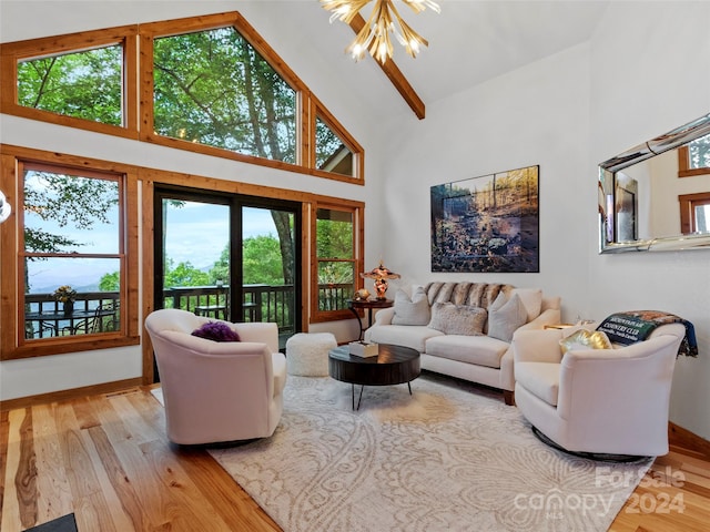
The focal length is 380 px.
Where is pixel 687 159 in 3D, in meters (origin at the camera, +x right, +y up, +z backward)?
(2.27, 0.73, -2.58)

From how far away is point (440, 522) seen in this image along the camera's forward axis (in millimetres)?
1723

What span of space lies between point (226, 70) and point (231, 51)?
264mm

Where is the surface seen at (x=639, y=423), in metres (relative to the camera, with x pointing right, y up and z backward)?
(1.67, -0.93, -2.22)

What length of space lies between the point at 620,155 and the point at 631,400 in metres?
2.13

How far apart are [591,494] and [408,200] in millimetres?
4433

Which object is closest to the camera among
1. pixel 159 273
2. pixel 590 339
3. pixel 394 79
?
pixel 590 339

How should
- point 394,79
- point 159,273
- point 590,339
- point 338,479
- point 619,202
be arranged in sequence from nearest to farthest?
point 338,479 → point 590,339 → point 619,202 → point 159,273 → point 394,79

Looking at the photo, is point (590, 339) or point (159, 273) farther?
point (159, 273)

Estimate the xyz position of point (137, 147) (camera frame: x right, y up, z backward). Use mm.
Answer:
(-2213, 1199, -3834)

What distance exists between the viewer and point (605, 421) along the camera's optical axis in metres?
2.22

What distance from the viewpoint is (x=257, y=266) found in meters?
4.88

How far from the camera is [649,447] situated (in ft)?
7.30

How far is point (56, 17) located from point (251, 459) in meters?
4.15

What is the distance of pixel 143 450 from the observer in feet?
8.07

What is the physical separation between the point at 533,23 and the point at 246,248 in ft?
13.3

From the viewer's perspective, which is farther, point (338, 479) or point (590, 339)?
point (590, 339)

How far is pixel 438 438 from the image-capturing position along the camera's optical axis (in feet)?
8.47

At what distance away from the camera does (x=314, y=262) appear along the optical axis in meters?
5.39

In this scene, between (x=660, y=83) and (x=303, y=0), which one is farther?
(x=303, y=0)

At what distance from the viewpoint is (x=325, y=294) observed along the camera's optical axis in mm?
5629

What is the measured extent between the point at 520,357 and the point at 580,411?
69cm

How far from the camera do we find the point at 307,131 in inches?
211
